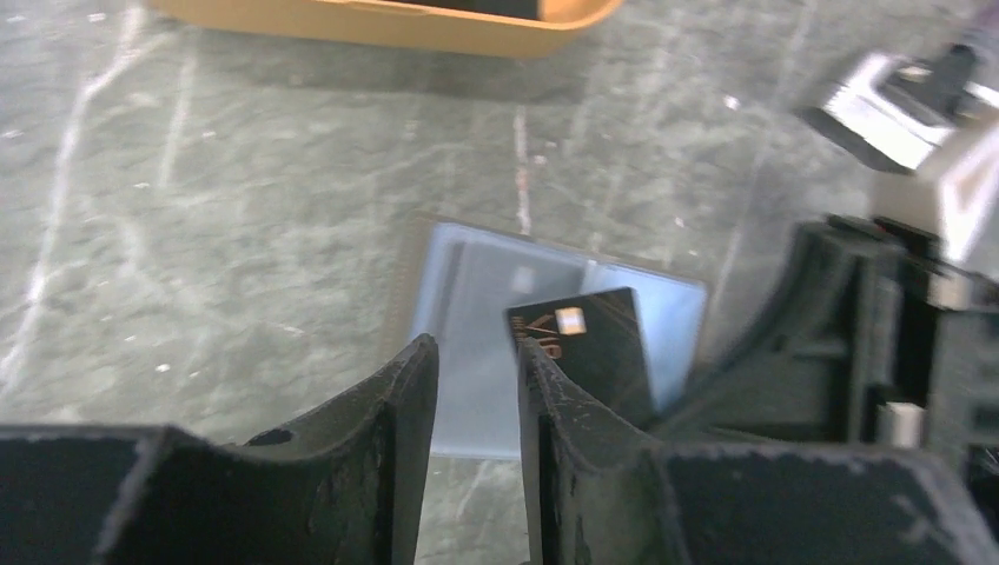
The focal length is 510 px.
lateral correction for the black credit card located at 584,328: Right.
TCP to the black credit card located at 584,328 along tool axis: 4.1 cm.
